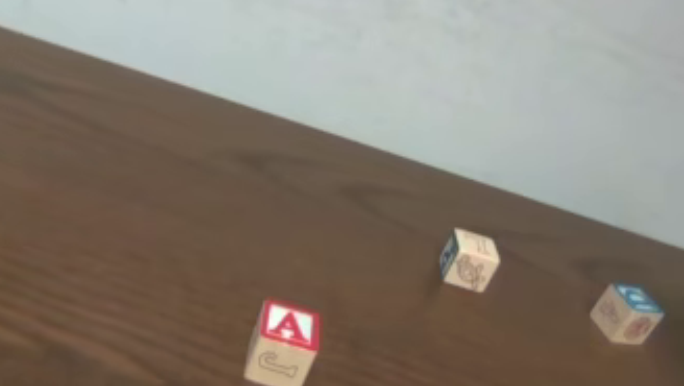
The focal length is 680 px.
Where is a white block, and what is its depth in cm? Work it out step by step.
Position in the image: (626, 314)
Endpoints: (604, 292), (648, 336)
Span in the image = sqrt((648 - 604)**2 + (336 - 292)**2) = 62 px
True span ~ 4.2 cm
Depth = focal length * true span / span in the image = 680 * 4.2 / 62 = 46.1 cm
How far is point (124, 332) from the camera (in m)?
0.338
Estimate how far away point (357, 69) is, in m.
0.622
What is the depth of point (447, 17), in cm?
59.6
